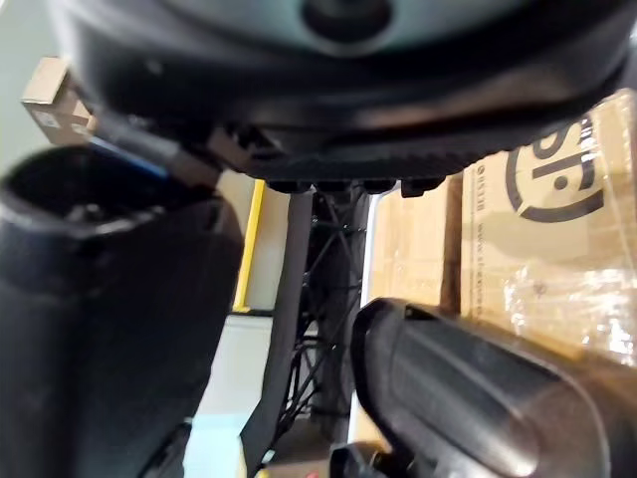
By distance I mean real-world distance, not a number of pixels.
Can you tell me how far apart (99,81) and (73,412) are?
0.05 m

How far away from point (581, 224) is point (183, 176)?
206mm

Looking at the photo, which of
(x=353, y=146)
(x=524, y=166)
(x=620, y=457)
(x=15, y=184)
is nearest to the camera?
(x=15, y=184)

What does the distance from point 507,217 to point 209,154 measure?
0.22 metres

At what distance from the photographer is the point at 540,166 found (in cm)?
19.8

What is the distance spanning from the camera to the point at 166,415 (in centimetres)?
7.0

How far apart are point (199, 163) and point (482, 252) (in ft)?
0.74

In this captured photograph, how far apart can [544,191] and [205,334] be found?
0.710ft

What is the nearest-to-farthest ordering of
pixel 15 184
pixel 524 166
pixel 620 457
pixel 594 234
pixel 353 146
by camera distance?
pixel 15 184, pixel 353 146, pixel 620 457, pixel 594 234, pixel 524 166

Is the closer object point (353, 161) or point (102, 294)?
point (102, 294)

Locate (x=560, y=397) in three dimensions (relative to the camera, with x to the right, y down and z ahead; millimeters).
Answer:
(130, 85, 166)

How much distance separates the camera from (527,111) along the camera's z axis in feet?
0.18

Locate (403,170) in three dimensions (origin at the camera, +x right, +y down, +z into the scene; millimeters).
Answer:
(20, -19, 77)

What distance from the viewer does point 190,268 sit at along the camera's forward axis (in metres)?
0.06

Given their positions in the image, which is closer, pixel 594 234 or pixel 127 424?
pixel 127 424

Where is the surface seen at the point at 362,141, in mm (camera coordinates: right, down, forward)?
(8, -21, 62)

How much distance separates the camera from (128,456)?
0.06m

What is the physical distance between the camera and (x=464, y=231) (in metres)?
0.25

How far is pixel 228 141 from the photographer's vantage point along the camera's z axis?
0.06 m

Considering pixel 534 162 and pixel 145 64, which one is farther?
pixel 534 162

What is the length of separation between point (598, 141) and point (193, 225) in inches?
8.52

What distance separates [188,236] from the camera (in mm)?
61

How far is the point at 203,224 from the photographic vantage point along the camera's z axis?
0.212 feet
